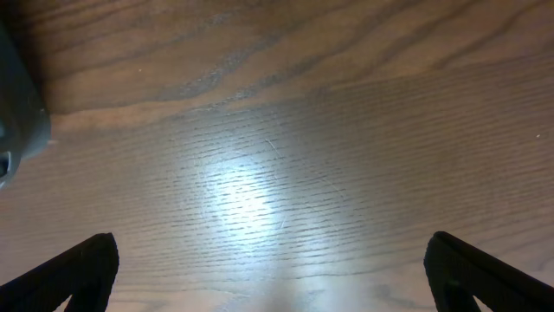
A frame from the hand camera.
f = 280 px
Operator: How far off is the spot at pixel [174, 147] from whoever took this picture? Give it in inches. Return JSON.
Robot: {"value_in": 8.6}
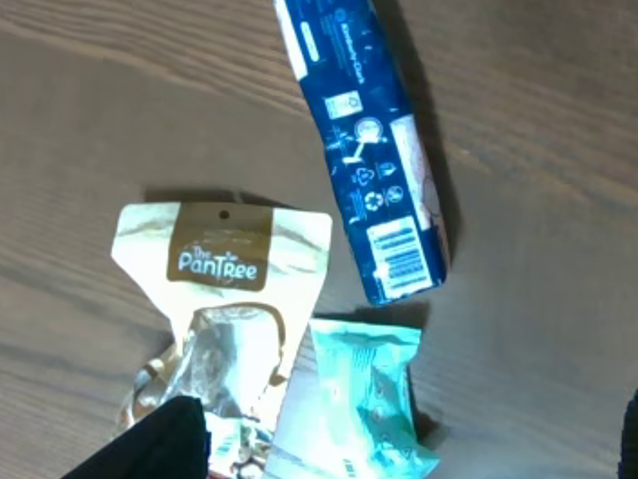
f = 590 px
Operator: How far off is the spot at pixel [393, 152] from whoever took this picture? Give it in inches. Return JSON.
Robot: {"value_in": 14.6}
